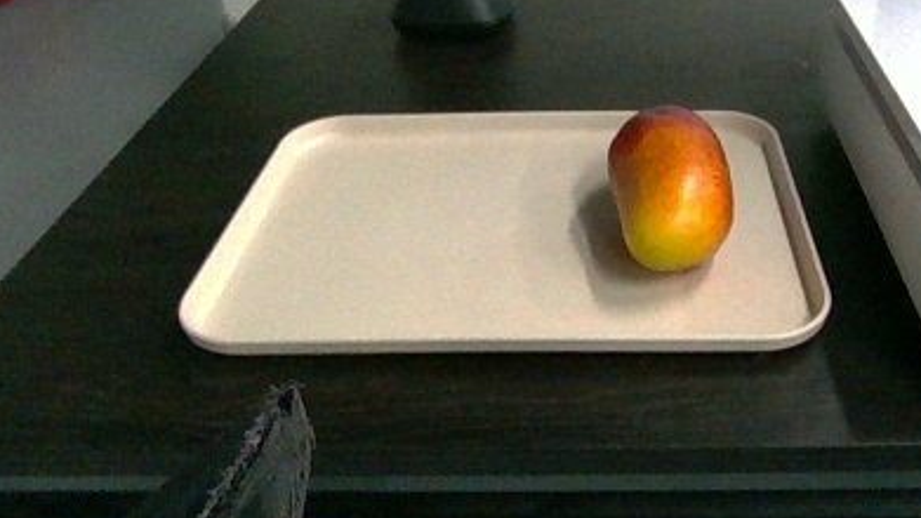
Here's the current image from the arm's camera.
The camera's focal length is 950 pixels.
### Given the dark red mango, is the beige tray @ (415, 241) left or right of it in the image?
left

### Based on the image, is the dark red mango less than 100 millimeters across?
yes

